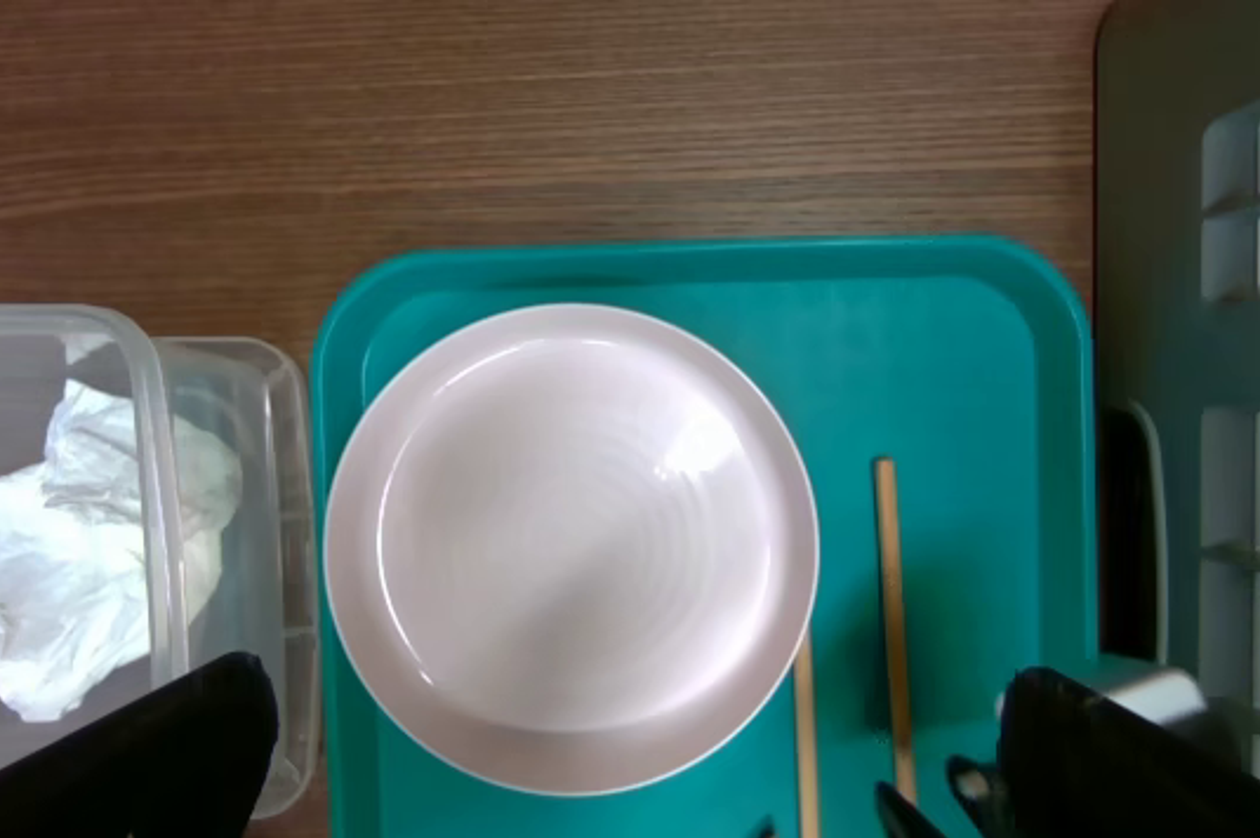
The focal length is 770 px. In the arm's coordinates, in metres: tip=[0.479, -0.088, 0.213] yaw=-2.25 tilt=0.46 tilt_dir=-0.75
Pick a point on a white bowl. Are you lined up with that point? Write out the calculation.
White bowl: pixel (573, 519)
Going straight down, the gripper lands at: (620, 509)
Gap right in the picture ≈ -0.019 m
Gap up in the picture ≈ -0.004 m
Picture right, in the arm's axes = (cos(yaw), sin(yaw)) = (cos(-2.25), sin(-2.25)) = (-0.628, -0.778)
Picture up, in the arm's axes = (-sin(yaw), cos(yaw)) = (0.778, -0.628)
Move = gap right * picture right + gap up * picture up = -0.019 * (-0.628, -0.778) + (-0.004) * (0.778, -0.628) = (0.009, 0.017) m
Target = tip + move = (0.479, -0.088) + (0.009, 0.017) = (0.488, -0.071) m
Length of the move = sqrt(0.009^2 + 0.017^2) = 0.019 m
Lined up (within 0.02 m)? 0.019 < 0.02, so yes
